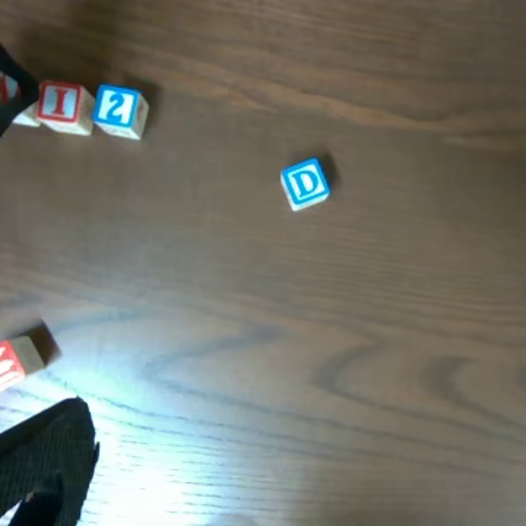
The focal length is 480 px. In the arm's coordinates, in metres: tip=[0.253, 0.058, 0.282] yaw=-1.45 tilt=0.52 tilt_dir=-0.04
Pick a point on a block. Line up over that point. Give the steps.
Block: pixel (122, 110)
Spot straight below the gripper: (287, 333)
Offset right in the image ≈ -0.126 m
Offset up in the image ≈ 0.167 m
Image right, in the arm's axes = (cos(yaw), sin(yaw)) = (cos(-1.45), sin(-1.45)) = (0.121, -0.993)
Image up, in the arm's axes = (-sin(yaw), cos(yaw)) = (0.993, 0.121)
Move = offset right × image right + offset up × image up = -0.126 × (0.121, -0.993) + 0.167 × (0.993, 0.121) = (0.151, 0.145) m
Goal = tip + move = (0.253, 0.058) + (0.151, 0.145) = (0.404, 0.203) m
Distance to move = √(0.151² + 0.145²) = 0.209 m
Lined up before the move (within 0.02 m)? 0.209 ≥ 0.02, so no
